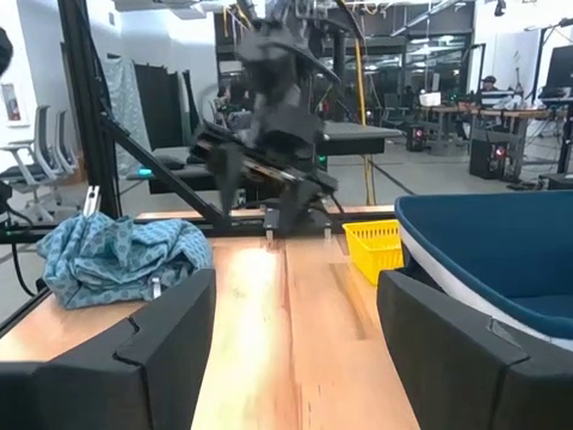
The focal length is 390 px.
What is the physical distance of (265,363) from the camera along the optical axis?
0.382 metres

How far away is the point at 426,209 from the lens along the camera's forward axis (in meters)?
0.463

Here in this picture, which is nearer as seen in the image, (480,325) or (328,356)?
(480,325)

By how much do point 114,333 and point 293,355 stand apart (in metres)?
0.351

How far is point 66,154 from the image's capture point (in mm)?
3482

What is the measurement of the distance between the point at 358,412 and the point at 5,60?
858mm

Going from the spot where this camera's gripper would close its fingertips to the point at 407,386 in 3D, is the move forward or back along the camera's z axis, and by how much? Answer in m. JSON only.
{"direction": "back", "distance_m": 0.021}

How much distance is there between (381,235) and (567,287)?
0.242 meters

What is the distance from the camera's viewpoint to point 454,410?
0.233 feet

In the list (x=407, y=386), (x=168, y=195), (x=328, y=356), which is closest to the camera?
(x=407, y=386)

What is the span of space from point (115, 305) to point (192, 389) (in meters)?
0.458

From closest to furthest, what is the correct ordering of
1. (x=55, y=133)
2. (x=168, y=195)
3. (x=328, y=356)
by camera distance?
(x=328, y=356), (x=168, y=195), (x=55, y=133)

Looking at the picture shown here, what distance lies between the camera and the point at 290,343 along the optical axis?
0.413m

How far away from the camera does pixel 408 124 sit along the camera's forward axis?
16.146ft

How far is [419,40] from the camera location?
15.529 feet

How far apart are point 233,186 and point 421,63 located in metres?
4.998

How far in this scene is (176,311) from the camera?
0.254 feet

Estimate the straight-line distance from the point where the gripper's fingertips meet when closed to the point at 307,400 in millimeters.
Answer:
268

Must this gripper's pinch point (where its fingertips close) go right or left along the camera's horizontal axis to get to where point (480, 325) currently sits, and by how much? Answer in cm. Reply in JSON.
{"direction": "right", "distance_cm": 3.0}

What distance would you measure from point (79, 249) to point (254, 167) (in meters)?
0.270

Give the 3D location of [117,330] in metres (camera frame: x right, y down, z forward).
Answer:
(-0.031, 0.021, 0.069)

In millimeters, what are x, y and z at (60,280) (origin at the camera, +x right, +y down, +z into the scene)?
(-275, 79, 453)

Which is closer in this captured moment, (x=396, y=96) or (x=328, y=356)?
(x=328, y=356)

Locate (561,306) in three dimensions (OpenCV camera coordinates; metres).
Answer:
(0.327, 0.109, 0.474)

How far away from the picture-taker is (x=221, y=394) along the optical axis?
0.341 metres

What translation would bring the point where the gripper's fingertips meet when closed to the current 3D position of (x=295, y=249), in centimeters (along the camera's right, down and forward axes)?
(1.0, 3.9, 55.4)

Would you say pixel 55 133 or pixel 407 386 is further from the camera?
pixel 55 133
